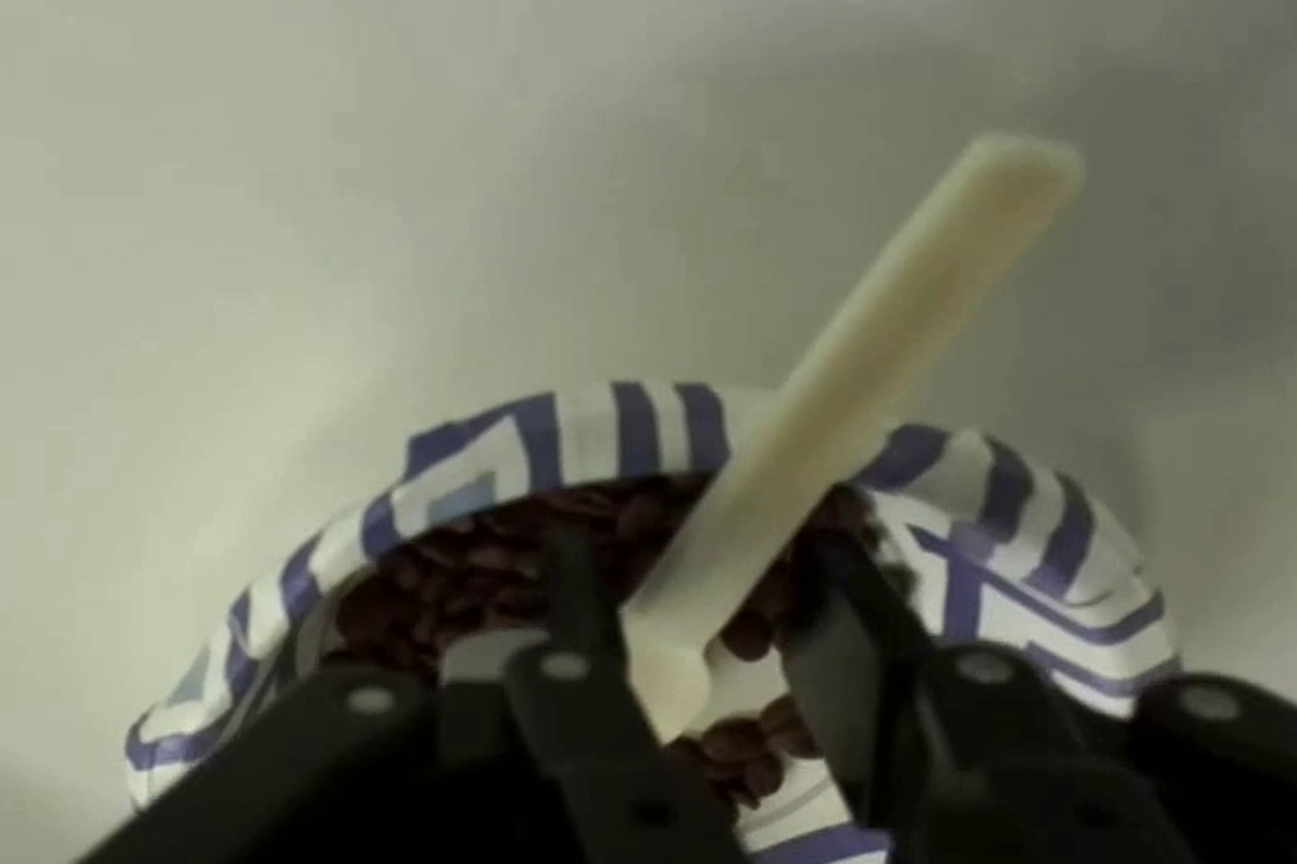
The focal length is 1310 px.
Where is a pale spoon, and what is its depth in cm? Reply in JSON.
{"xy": [858, 364], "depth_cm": 14.8}
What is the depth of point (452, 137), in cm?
16.3
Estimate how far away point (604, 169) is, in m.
0.167
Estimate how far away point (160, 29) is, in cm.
15.4
